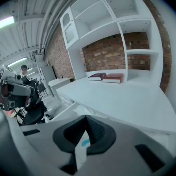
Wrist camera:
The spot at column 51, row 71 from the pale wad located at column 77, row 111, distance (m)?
I'd say 2.656m.
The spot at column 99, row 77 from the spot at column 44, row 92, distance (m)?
I'd say 3.588m.
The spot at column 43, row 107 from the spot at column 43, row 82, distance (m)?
I'd say 2.027m.
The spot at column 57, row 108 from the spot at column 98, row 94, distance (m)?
I'd say 1.614m.
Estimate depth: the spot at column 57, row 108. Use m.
1.412m.
